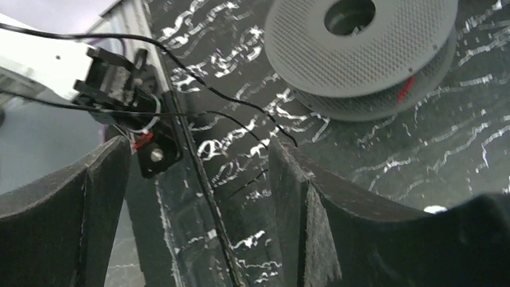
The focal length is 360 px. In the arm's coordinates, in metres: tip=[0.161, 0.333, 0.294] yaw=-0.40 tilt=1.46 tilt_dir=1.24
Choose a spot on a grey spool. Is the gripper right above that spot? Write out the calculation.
Grey spool: pixel (362, 40)
Spot straight below the gripper: (346, 247)
Offset right in the picture ≈ 0.069 m
Offset up in the picture ≈ 0.182 m
Picture right, in the arm's axes = (cos(yaw), sin(yaw)) = (cos(-0.40), sin(-0.40)) = (0.921, -0.389)
Picture up, in the arm's axes = (-sin(yaw), cos(yaw)) = (0.389, 0.921)
Move = offset right * picture right + offset up * picture up = 0.069 * (0.921, -0.389) + 0.182 * (0.389, 0.921) = (0.134, 0.141) m
Target = tip + move = (0.161, 0.333) + (0.134, 0.141) = (0.295, 0.474) m
Distance to move = sqrt(0.134^2 + 0.141^2) = 0.195 m
Lined up (within 0.02 m)? 0.195 >= 0.02, so no
